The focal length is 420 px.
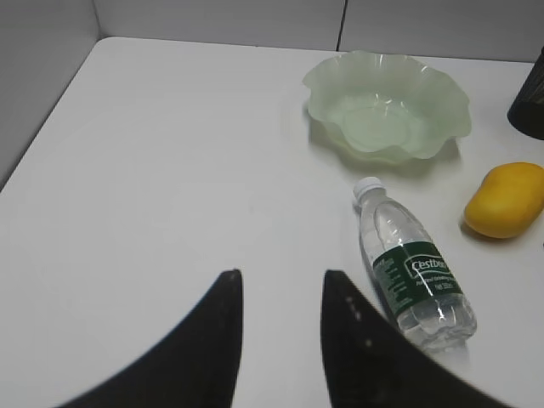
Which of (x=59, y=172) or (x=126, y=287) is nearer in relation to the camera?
(x=126, y=287)

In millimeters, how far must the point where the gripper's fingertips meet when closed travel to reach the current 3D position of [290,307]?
272

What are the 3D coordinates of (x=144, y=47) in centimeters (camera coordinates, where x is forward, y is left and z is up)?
(67.1, 20.3, 22.6)

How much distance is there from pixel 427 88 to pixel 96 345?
49.2cm

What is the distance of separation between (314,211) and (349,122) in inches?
6.57

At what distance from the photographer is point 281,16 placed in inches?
25.79

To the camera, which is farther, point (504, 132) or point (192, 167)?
point (504, 132)

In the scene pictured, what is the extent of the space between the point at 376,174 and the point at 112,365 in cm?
34.2

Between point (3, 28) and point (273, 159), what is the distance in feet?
1.055

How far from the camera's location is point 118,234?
42.6 cm

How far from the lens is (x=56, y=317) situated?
36.5cm

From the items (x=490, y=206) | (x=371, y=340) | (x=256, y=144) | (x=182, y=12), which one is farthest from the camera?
(x=182, y=12)

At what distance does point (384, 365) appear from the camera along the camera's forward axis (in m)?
0.073

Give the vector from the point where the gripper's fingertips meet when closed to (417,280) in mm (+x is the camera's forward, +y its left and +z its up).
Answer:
(234, -120, -45)

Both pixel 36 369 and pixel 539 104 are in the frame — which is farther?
pixel 539 104

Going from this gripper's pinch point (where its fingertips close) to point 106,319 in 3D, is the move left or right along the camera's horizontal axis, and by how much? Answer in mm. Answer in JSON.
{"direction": "left", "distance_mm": 146}

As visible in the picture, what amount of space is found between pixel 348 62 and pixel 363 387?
56.4 centimetres

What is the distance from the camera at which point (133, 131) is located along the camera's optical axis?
534 mm

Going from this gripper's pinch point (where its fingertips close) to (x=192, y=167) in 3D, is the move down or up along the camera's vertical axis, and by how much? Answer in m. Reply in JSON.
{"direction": "up", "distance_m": 0.058}

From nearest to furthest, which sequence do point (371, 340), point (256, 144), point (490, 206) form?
1. point (371, 340)
2. point (490, 206)
3. point (256, 144)

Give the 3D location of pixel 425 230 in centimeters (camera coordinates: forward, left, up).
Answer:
(40.7, -14.8, -4.1)

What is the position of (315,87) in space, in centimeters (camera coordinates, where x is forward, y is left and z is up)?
(54.7, -5.7, 13.2)

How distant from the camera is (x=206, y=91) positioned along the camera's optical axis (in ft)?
1.970

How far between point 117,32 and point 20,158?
11.31 inches

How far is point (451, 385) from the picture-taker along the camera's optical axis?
0.219 ft

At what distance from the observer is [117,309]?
1.221ft

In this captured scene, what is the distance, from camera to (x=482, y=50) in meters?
0.687
